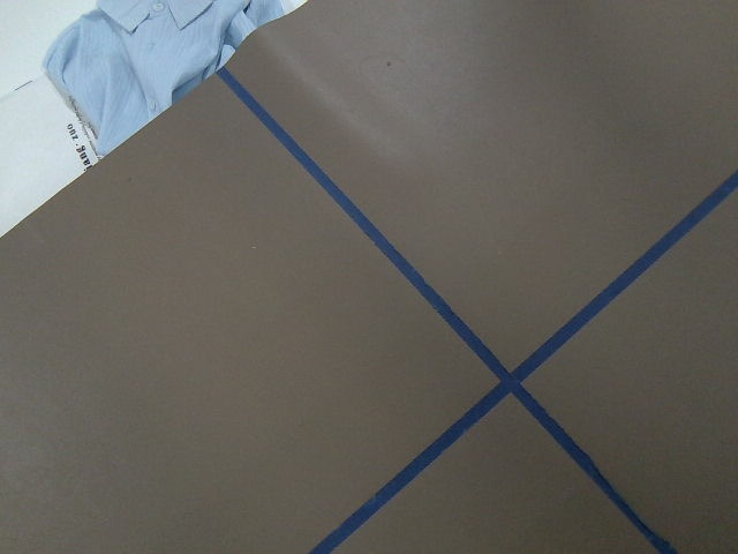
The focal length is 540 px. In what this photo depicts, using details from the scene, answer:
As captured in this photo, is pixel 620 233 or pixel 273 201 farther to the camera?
pixel 273 201

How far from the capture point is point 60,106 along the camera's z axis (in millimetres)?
657

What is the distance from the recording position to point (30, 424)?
447mm

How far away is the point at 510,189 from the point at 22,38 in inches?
26.32

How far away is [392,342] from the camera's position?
0.426 m

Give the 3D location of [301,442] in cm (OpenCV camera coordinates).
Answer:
(-5.3, 12.5, 41.5)

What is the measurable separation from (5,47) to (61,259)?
1.325ft

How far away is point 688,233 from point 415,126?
0.239 metres

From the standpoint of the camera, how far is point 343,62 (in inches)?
19.84

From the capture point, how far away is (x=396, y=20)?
509 mm

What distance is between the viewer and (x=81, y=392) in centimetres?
44.9

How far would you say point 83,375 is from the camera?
453mm

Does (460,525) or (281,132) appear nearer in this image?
(460,525)

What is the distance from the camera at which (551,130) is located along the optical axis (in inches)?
18.02

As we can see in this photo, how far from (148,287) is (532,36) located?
0.410m

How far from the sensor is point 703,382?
1.275 feet

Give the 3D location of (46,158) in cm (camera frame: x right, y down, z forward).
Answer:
(-38.5, -14.5, 63.8)

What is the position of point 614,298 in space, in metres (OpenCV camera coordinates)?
(0.188, 0.014, 0.413)

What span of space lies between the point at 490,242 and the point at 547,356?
0.327 ft

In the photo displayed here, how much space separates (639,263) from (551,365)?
10.7cm

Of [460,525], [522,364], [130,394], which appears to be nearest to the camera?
[460,525]

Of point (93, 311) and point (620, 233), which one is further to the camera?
point (93, 311)

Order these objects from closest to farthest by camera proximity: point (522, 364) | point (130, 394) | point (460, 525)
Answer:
point (460, 525)
point (522, 364)
point (130, 394)
